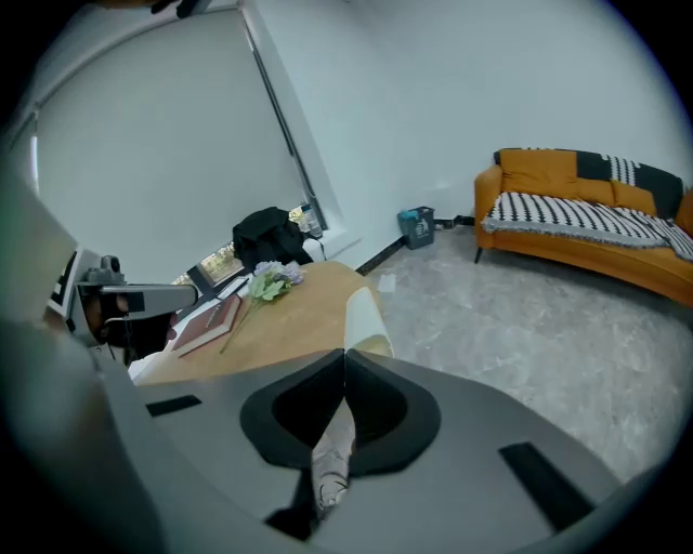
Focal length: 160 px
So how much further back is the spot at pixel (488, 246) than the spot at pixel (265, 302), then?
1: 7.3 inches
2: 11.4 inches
2
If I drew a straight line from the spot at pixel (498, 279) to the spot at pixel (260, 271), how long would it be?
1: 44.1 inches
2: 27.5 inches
1
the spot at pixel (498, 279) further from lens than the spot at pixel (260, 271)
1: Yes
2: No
1
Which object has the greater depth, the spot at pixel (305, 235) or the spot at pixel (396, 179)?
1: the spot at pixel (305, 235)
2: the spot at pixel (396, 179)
2
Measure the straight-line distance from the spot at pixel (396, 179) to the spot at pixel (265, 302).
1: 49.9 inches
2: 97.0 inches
1
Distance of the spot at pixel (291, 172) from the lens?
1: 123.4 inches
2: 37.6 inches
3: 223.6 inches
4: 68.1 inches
2
